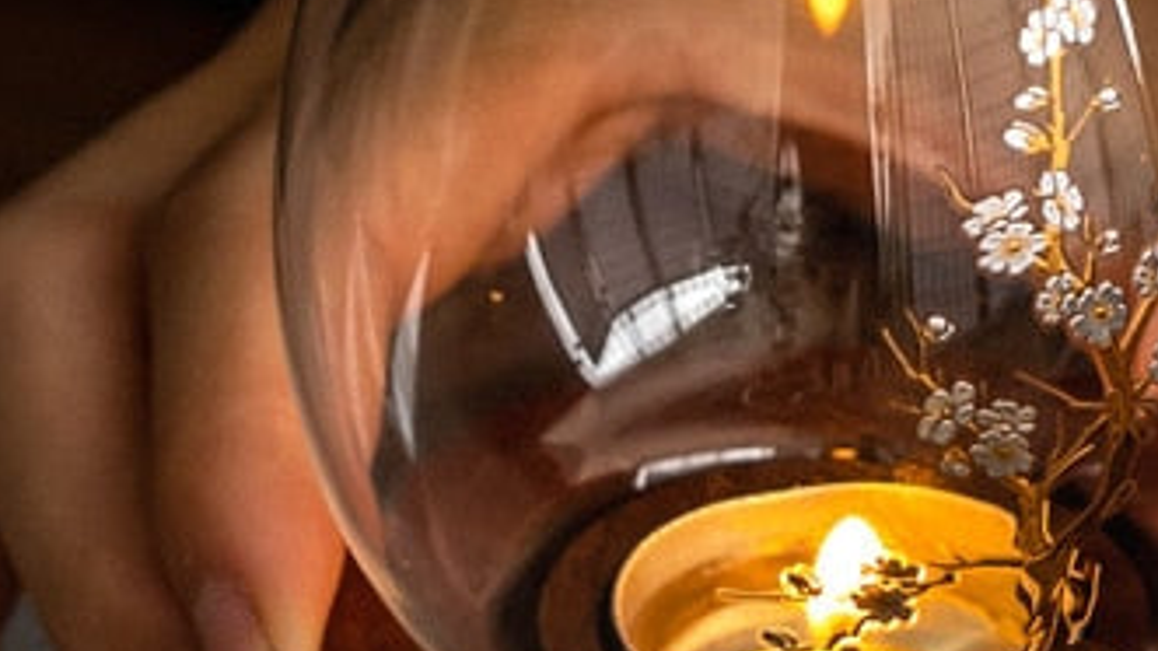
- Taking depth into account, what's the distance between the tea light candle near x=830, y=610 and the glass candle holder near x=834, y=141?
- Roughly 5.5 centimetres.
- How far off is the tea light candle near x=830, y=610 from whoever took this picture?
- Roughly 53.7 centimetres.
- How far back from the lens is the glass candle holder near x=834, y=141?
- Roughly 50.2 centimetres.
